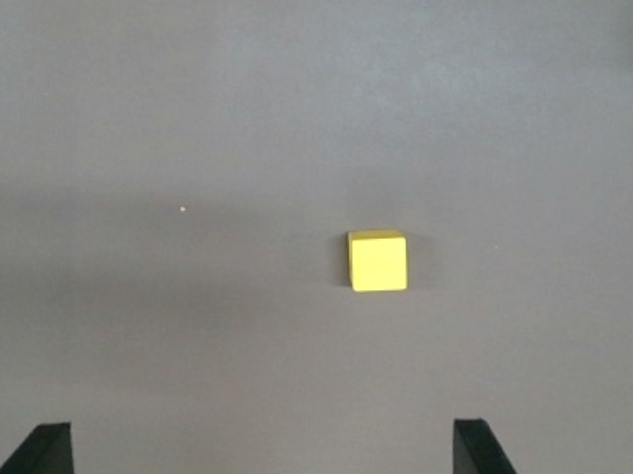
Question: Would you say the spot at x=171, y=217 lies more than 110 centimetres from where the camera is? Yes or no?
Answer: No.

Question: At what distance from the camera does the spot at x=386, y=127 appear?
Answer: Somewhere near 62.3 centimetres.

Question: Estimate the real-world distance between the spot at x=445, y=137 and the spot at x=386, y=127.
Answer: Around 5.8 centimetres, point to point.

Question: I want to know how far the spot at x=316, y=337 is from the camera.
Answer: 66.1 centimetres or so.

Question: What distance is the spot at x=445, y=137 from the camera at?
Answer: 62.5 centimetres from the camera.

